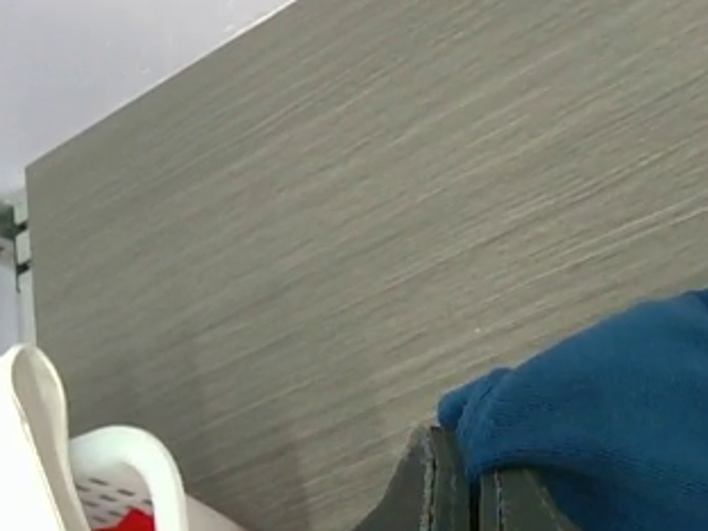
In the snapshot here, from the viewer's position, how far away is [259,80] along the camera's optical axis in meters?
0.517

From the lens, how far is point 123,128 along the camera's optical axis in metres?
0.570

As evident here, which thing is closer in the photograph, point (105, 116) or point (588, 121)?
point (588, 121)

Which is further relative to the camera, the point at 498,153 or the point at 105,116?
the point at 105,116

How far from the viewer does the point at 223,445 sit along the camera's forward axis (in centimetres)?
45.9

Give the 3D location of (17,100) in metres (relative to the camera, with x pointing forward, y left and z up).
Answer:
(0.561, 0.192, 0.094)

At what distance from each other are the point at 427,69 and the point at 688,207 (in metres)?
0.157

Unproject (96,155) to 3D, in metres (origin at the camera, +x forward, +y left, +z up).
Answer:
(0.578, 0.153, 0.065)

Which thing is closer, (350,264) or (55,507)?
(55,507)

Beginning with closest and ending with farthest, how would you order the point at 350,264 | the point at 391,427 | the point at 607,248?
1. the point at 607,248
2. the point at 391,427
3. the point at 350,264

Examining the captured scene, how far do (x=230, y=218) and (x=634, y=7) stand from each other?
0.236m

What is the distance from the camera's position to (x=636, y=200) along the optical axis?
37.0cm

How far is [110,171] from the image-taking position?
56.7cm

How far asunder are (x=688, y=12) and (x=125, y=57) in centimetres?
31.6

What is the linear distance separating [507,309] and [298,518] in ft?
0.461

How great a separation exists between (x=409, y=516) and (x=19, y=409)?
10.96 inches

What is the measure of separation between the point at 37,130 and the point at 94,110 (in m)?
0.039

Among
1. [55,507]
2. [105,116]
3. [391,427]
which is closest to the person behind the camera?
[55,507]

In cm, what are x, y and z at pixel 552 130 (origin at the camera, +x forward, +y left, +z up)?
(40.3, -9.1, 6.1)

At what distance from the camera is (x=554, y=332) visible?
0.375 metres

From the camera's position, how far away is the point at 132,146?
22.11 inches

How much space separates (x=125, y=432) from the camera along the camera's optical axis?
0.350 meters

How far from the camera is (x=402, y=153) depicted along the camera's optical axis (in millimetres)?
447
